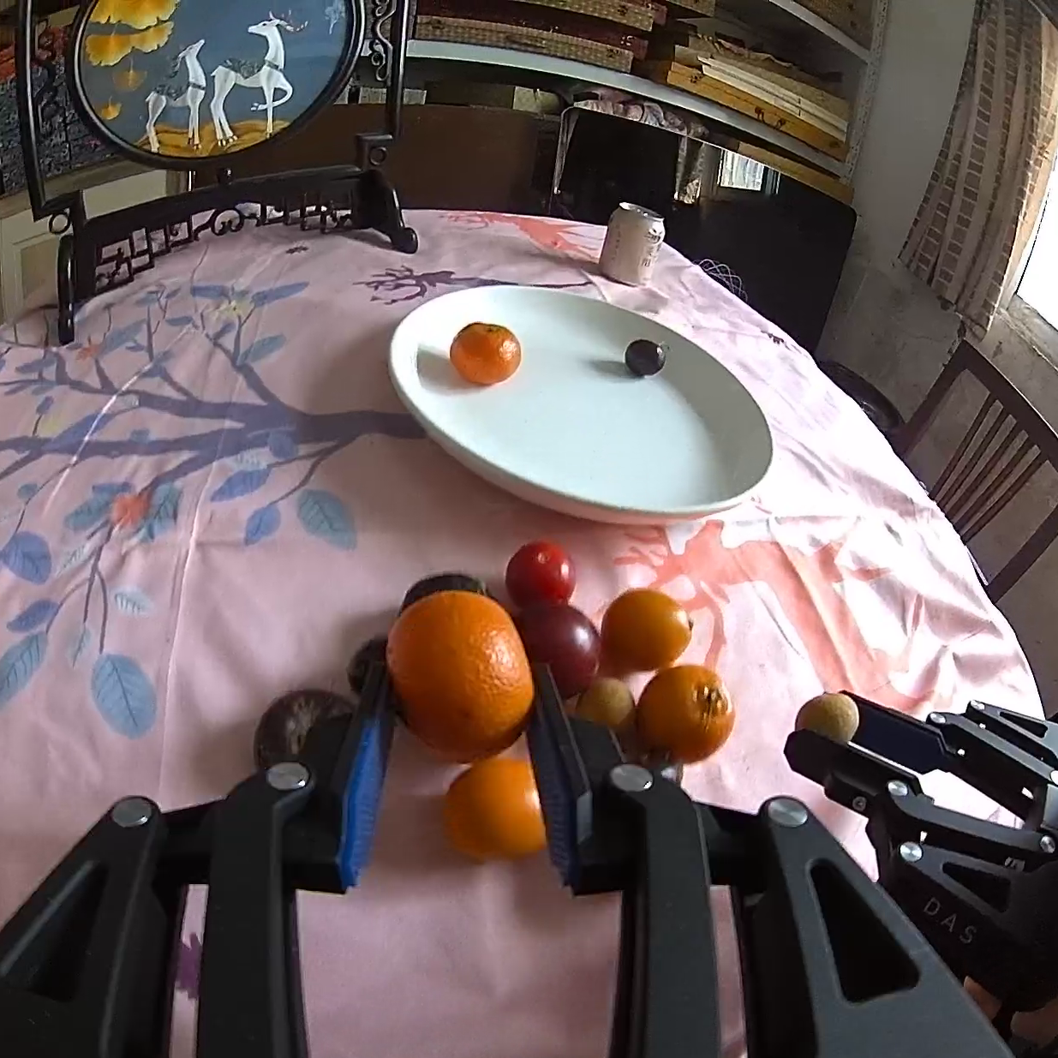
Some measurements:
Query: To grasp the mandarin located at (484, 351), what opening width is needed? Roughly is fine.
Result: Roughly 0.05 m.
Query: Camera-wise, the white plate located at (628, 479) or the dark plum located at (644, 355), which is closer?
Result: The white plate.
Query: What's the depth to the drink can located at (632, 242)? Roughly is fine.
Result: Roughly 0.49 m.
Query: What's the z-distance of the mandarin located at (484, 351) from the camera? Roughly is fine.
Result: Roughly 0.31 m.
